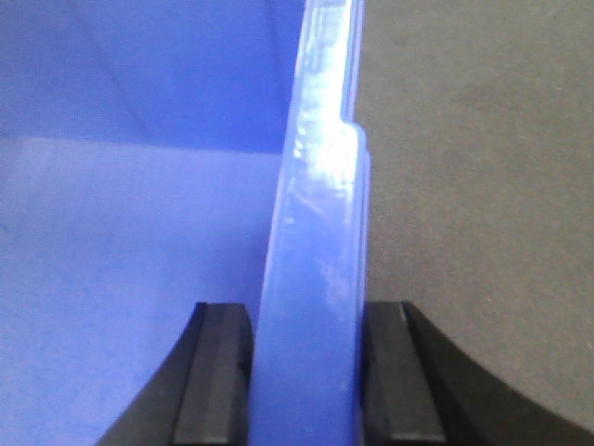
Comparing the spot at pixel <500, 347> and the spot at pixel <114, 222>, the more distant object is the spot at pixel <500, 347>.
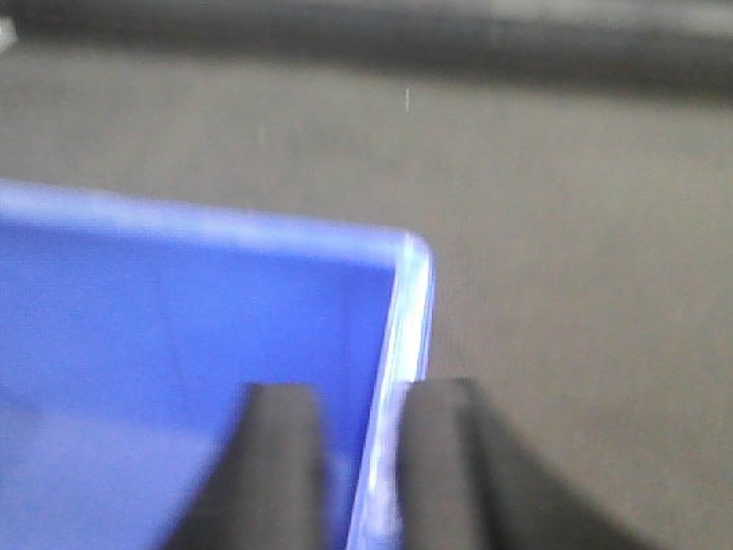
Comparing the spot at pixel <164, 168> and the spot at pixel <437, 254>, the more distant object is the spot at pixel <164, 168>.
